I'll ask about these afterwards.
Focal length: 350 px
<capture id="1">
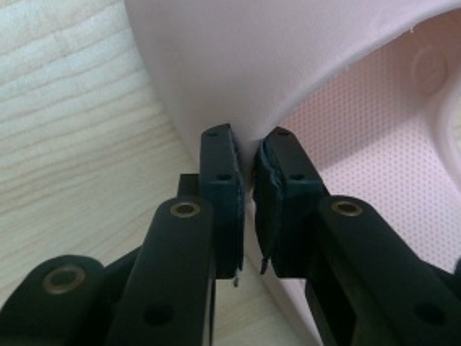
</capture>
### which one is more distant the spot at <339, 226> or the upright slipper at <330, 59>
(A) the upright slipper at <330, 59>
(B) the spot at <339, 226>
A

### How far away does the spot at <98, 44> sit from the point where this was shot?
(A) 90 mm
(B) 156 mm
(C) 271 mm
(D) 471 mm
B

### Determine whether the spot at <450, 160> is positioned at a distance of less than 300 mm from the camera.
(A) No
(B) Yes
B

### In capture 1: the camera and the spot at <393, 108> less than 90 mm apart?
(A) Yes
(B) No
B

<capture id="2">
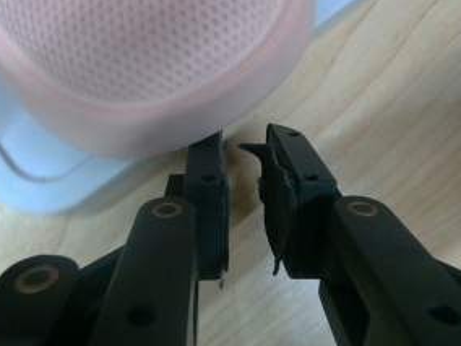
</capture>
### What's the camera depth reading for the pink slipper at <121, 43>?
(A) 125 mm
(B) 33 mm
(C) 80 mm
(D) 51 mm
C

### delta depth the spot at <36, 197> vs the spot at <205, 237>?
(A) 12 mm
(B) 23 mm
B

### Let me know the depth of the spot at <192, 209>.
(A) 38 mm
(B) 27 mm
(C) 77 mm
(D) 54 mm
C

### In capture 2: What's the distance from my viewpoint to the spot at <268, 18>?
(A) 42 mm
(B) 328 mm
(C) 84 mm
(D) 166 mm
C

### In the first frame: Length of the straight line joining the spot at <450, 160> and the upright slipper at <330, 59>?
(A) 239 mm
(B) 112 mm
B

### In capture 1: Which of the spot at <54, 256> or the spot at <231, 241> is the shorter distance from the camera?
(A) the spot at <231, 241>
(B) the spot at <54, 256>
A

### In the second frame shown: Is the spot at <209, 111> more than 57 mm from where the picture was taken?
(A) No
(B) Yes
B

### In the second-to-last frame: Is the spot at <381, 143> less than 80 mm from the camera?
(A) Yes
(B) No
B

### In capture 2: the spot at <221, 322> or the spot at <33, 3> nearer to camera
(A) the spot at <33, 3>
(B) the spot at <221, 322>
A

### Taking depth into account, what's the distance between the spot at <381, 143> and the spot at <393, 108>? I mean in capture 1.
18 mm

